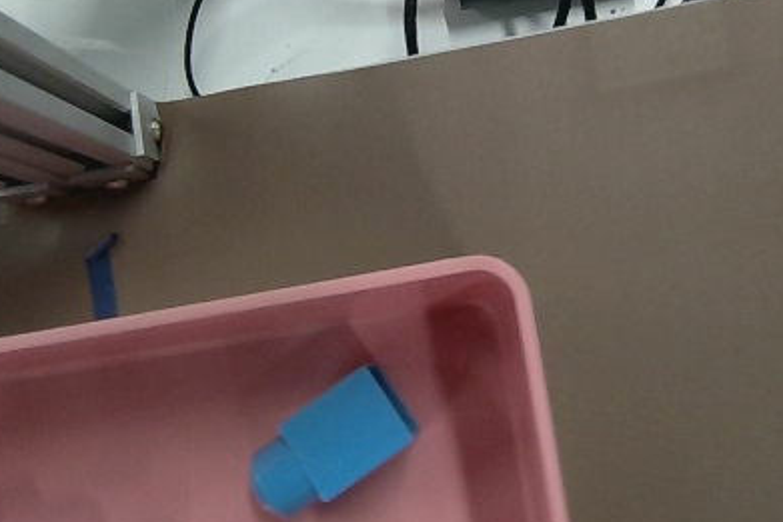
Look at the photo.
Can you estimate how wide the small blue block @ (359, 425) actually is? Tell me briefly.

The real-world width of the small blue block @ (359, 425) is close to 3.0 cm.

